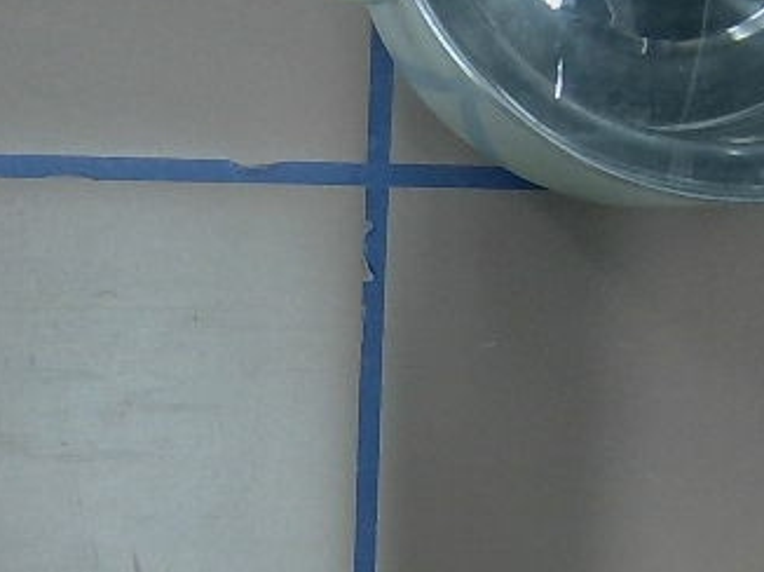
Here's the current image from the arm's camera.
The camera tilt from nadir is 6 degrees.
